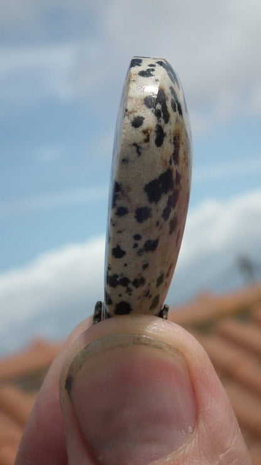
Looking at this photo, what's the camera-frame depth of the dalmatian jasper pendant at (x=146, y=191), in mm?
90 millimeters.

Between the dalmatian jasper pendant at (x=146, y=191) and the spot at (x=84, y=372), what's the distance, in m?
0.022 meters.

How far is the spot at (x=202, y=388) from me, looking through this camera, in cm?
9.6 centimeters.

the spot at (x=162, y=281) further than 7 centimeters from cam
Yes.

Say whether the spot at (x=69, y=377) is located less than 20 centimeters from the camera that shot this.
Yes.

